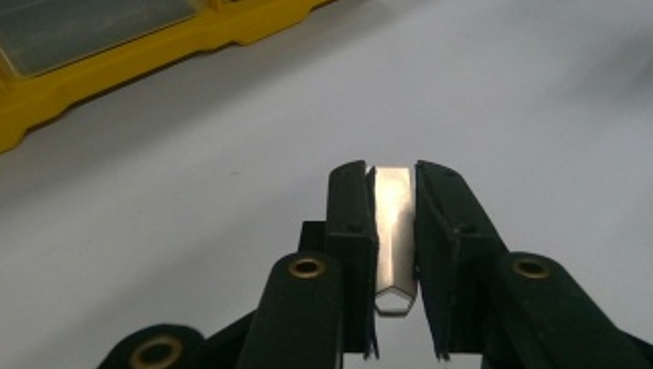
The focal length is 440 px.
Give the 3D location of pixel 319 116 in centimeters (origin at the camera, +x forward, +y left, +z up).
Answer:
(25.5, 0.4, 3.9)

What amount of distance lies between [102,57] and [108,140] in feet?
0.151

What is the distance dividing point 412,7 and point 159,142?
8.34 inches

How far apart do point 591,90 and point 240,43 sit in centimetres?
23.2

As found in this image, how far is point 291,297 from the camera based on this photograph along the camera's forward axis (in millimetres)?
65

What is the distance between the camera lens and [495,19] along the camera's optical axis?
325mm

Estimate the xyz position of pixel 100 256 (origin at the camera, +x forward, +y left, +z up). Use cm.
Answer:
(19.8, 9.9, -3.2)

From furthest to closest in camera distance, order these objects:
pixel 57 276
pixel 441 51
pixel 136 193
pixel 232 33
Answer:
pixel 441 51, pixel 232 33, pixel 136 193, pixel 57 276

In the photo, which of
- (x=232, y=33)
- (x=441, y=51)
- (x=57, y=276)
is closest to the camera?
(x=57, y=276)

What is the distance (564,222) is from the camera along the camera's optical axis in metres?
0.219

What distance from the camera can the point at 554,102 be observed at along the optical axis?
271mm

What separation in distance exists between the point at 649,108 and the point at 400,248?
0.907 ft

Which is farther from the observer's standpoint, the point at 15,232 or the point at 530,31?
the point at 530,31

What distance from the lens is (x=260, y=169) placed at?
0.230 metres

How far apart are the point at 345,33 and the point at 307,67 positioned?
0.047 m

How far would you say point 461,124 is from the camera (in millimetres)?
256

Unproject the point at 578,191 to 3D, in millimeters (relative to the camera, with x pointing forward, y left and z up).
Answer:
(230, -136, -4)

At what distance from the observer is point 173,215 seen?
0.212 m

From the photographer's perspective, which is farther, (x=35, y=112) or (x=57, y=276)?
(x=35, y=112)

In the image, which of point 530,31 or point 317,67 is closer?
point 317,67

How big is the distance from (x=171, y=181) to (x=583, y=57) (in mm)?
285

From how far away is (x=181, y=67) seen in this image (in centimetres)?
27.4

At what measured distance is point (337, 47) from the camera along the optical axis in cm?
29.5
